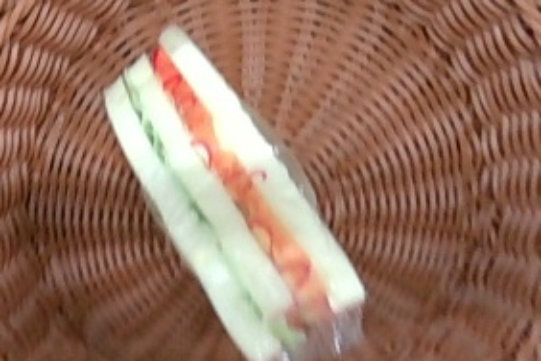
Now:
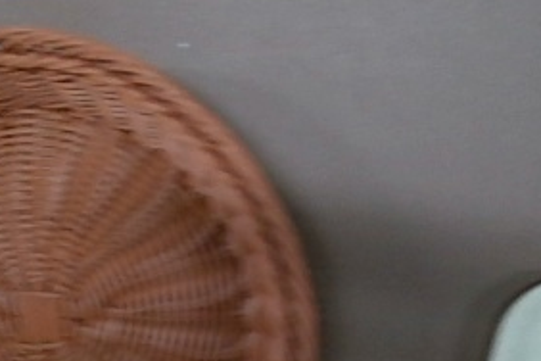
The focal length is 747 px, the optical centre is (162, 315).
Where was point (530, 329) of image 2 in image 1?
out of view
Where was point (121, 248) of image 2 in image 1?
[335, 108]
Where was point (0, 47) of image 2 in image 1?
out of view
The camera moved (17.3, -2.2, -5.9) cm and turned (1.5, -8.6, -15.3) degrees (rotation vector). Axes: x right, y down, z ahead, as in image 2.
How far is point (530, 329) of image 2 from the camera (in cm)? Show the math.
In image 1: out of view, so can't triangulate
Depth: about 36.1 cm
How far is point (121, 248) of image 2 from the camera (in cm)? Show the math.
In image 1: (335, 108)
Lens distortion: small
Without the rotation = (335, 108) rotated by (-1.5, 8.6, 15.3) degrees = (505, 189)
Shift in x = 505 - 121 = 384 px
Pixels from centre = 505 - 162 = 343 px
Depth = (focal length * move right - pixels from centre * move ahead) / shift = (747 * 17.3 - 343 * (-5.9)) / 384 = (12923.1 - (-2023.7)) / 384 = 14946.8 / 384 = 38.9 cm
